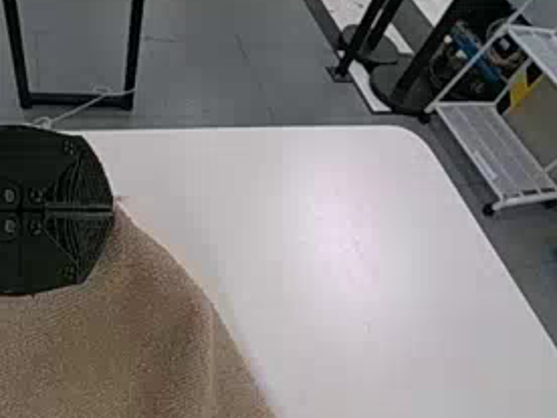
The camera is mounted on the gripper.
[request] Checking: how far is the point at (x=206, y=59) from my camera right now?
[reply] 70.9 inches
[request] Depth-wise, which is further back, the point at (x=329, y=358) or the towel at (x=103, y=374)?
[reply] The point at (x=329, y=358)
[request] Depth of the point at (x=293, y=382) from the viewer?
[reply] 11.7 inches
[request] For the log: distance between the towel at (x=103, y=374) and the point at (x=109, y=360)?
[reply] 0.3 inches
